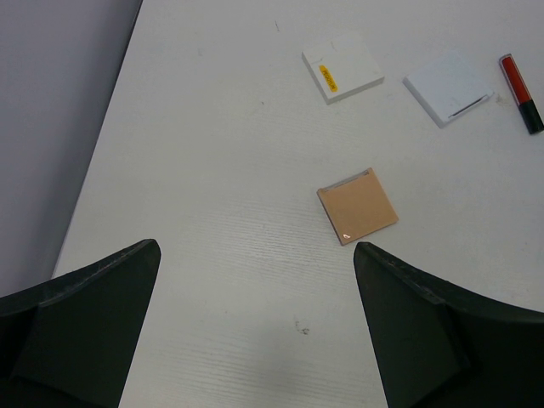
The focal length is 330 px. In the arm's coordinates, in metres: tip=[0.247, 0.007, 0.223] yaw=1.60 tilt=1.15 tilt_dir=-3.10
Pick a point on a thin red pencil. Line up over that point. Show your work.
Thin red pencil: at (520, 81)
Where the gripper would land: (271, 278)
Gap right in the picture ~ 0.294 m
Gap up in the picture ~ 0.227 m
Picture right, in the arm's axes = (cos(yaw), sin(yaw)) = (cos(1.60), sin(1.60)) = (-0.029, 1.000)
Picture up, in the arm's axes = (-sin(yaw), cos(yaw)) = (-1.000, -0.029)
Move = gap right * picture right + gap up * picture up = 0.294 * (-0.029, 1.000) + 0.227 * (-1.000, -0.029) = (-0.236, 0.287) m
New position = tip + move = (0.247, 0.007) + (-0.236, 0.287) = (0.011, 0.294) m
Length of the move = sqrt((-0.236)**2 + 0.287**2) = 0.372 m
Lined up to begin with (within 0.02 m)? 0.372 >= 0.02, so no
